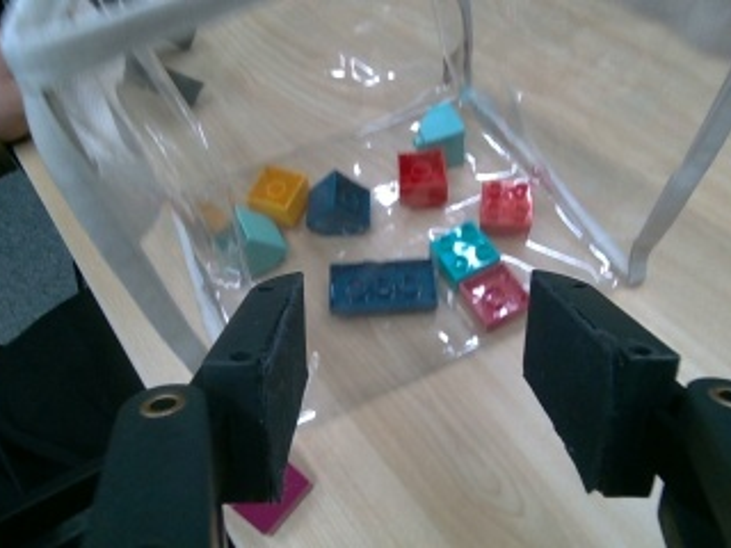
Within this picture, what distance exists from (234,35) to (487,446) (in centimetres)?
42.0

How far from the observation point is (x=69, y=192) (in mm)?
127

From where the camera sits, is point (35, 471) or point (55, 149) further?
point (35, 471)

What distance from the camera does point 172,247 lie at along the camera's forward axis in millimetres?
340

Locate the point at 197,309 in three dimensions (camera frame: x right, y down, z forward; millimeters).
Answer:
(-105, 22, 313)

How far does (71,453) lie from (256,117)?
0.277 metres

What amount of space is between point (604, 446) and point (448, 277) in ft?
0.741

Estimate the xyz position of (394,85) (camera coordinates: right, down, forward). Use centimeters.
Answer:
(2.4, -15.5, 40.6)

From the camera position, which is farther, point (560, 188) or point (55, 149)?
point (560, 188)

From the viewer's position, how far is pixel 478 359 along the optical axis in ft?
0.916

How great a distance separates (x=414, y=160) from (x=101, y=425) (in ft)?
0.943

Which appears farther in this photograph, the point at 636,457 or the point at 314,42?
the point at 314,42

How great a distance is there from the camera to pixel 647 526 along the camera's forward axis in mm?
229

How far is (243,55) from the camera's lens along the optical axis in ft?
1.467

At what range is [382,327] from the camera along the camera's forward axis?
0.295m

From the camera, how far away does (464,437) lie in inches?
10.16

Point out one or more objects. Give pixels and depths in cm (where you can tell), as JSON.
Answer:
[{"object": "dark blue plate", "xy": [384, 284], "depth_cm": 29.9}, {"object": "magenta brick", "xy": [272, 505]}]

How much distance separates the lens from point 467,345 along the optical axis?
0.284 meters
